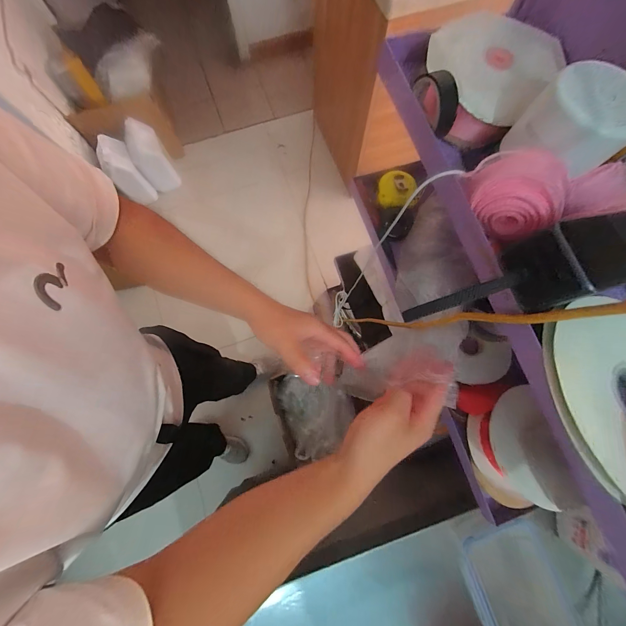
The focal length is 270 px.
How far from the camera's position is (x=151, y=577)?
0.228m

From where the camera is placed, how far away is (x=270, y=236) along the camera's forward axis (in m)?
1.585

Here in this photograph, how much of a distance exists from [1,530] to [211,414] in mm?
1102

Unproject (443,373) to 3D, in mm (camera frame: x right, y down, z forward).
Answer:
(133, 61, 275)

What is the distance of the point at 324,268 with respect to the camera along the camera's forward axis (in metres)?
1.554

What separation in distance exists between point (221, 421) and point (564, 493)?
114.4 centimetres

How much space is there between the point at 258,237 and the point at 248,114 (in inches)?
25.23

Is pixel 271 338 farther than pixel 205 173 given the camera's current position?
No

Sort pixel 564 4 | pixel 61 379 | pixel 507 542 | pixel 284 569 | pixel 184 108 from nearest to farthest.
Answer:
pixel 61 379, pixel 284 569, pixel 564 4, pixel 507 542, pixel 184 108

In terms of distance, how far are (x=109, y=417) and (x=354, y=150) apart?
4.862 ft

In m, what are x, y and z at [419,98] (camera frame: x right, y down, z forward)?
(0.103, -0.209, 0.264)

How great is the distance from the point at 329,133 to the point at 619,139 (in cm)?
150.2

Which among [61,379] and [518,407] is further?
[518,407]

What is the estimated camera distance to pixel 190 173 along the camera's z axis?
4.917 ft

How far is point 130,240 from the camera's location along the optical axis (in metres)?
0.297

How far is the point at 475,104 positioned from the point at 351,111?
126.6 cm

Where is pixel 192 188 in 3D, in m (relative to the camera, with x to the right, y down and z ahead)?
(-0.668, -0.691, 1.506)

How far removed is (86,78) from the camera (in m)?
1.054

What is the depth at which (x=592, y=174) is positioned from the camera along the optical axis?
0.224 m

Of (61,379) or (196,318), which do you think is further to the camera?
(196,318)

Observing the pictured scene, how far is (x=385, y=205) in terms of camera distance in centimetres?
47.0

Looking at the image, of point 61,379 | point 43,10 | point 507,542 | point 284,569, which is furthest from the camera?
point 43,10

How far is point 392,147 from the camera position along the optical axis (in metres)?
1.229
